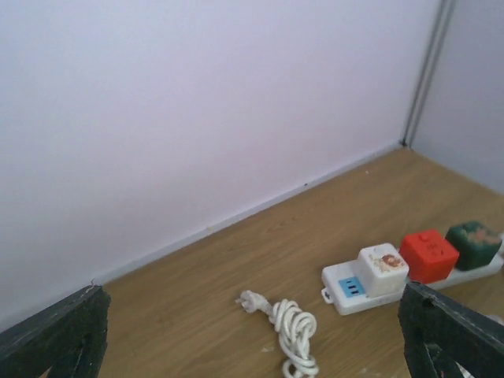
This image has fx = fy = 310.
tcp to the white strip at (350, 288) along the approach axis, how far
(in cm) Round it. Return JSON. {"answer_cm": 31}
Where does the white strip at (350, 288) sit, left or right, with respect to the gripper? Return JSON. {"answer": "right"}
